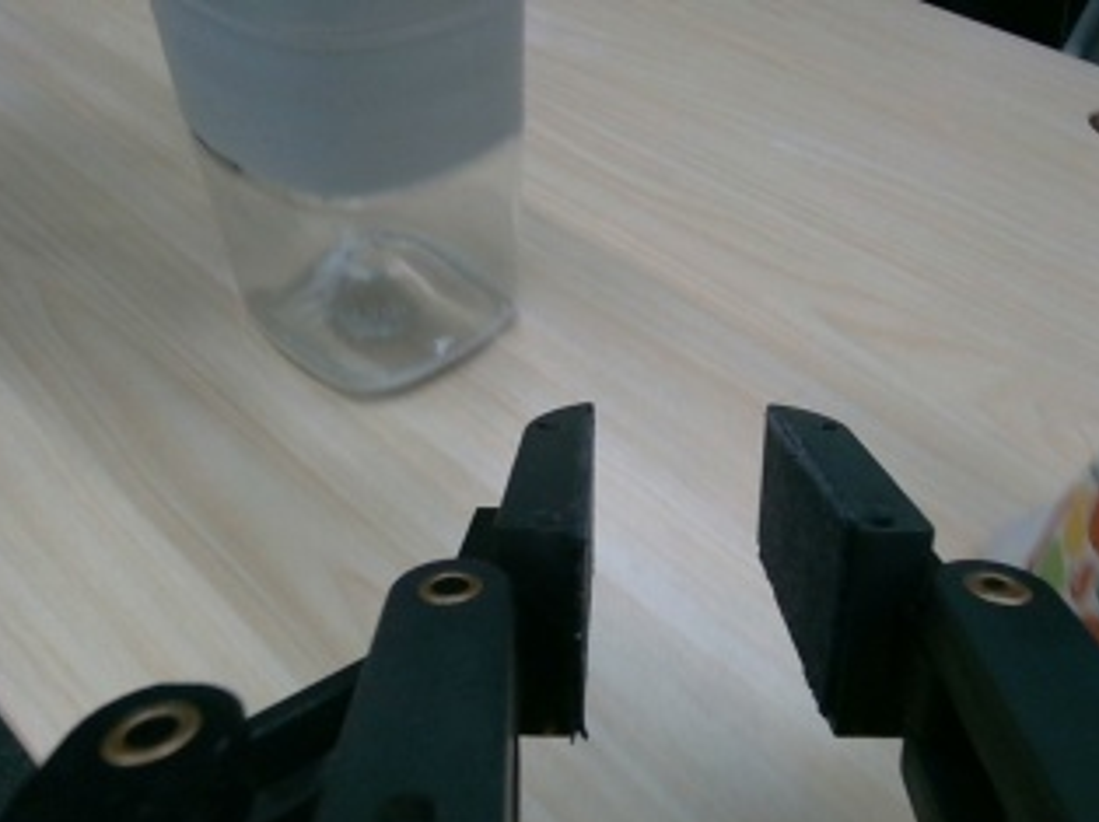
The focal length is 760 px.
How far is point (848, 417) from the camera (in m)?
0.238
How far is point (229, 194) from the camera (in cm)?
18.9
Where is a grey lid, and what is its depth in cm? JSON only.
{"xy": [344, 96], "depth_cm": 15.3}
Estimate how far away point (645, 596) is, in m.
0.188
